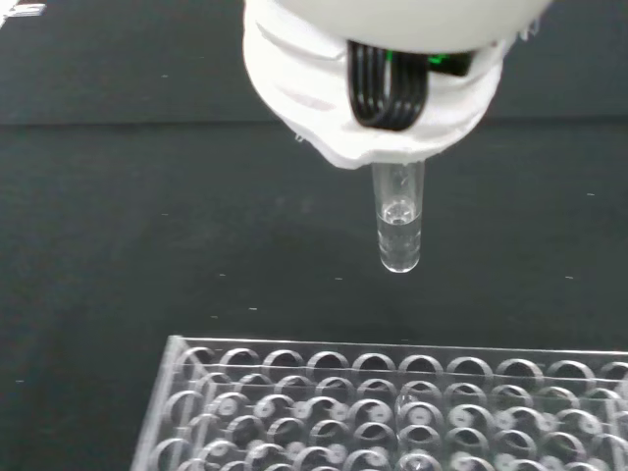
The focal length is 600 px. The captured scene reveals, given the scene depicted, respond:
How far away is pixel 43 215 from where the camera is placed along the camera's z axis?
1.576ft

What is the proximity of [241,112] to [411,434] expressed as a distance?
0.313m

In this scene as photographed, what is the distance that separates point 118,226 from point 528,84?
35.6 cm

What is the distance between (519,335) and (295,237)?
167 millimetres

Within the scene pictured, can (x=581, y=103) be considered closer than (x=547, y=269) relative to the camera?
No

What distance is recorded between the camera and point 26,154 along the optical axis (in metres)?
0.524

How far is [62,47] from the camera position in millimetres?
613

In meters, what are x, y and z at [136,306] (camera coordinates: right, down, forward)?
(-0.126, 0.049, 0.421)

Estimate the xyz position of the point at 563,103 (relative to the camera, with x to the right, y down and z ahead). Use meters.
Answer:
(0.201, -0.109, 0.493)

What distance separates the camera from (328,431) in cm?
35.0

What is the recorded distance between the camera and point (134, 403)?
0.379 m

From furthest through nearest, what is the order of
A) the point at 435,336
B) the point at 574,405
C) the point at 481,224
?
1. the point at 481,224
2. the point at 435,336
3. the point at 574,405

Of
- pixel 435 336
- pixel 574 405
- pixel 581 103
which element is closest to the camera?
pixel 574 405

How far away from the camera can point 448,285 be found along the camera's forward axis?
0.405 m

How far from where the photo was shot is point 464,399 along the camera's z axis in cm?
35.4

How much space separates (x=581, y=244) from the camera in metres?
0.413

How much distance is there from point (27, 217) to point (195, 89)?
18.3cm

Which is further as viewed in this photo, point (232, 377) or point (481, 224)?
point (481, 224)

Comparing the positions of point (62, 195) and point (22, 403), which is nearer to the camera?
point (22, 403)

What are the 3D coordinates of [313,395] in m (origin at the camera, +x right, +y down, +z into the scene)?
(-0.002, 0.096, 0.363)

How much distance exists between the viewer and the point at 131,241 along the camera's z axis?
0.456 m

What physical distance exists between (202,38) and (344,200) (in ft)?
0.844

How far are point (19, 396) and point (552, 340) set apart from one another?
0.341 meters
